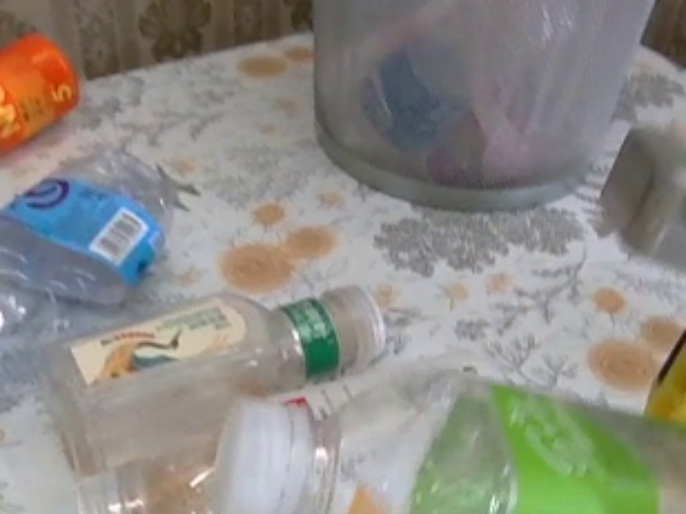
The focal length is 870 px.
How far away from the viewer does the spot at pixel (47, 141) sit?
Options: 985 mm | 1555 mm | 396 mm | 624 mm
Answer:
624 mm
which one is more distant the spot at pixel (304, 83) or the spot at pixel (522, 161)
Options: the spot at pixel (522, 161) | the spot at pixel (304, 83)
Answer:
the spot at pixel (304, 83)
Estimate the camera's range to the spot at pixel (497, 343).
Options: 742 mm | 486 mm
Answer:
486 mm
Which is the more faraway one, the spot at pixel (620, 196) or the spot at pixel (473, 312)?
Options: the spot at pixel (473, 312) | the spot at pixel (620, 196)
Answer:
the spot at pixel (473, 312)
